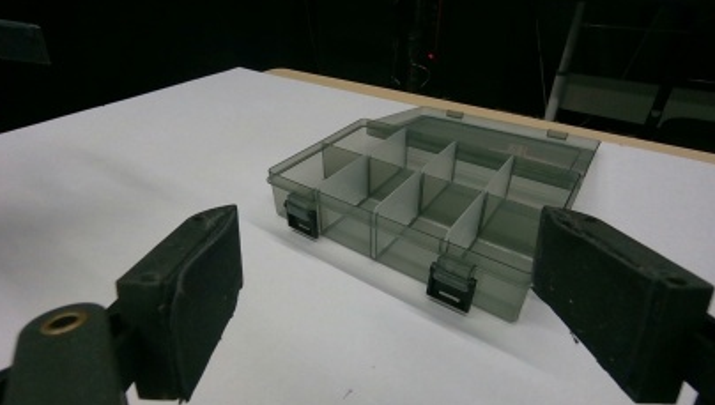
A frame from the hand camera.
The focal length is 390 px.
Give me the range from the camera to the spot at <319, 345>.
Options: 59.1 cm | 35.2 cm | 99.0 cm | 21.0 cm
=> 21.0 cm
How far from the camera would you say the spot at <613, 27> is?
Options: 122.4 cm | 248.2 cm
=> 122.4 cm
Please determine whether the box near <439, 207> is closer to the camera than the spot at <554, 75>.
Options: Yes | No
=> Yes
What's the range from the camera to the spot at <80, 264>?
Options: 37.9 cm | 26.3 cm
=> 26.3 cm
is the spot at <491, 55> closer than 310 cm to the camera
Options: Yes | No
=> Yes
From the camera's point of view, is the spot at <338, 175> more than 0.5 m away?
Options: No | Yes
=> No
